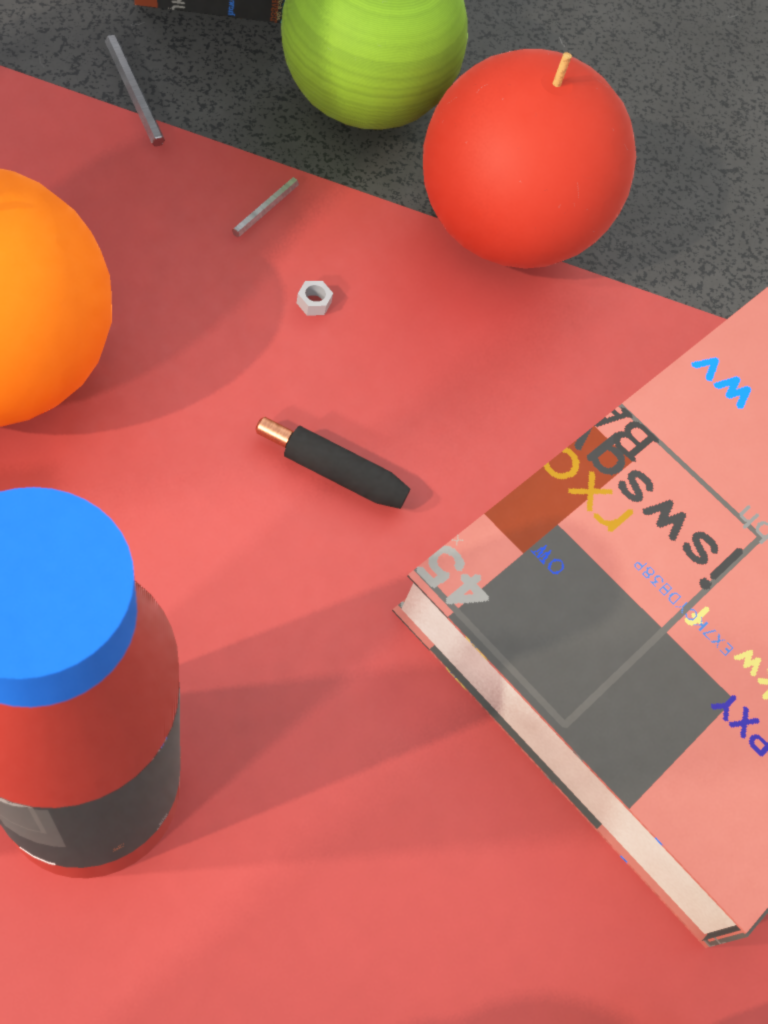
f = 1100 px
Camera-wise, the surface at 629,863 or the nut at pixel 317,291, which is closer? The surface at 629,863
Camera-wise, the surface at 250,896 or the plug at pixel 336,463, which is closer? The surface at 250,896
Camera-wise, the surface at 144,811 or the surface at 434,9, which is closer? The surface at 144,811
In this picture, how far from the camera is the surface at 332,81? 0.353 m
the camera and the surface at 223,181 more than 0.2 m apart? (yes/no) Yes
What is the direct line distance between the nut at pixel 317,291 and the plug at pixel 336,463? 0.067 m
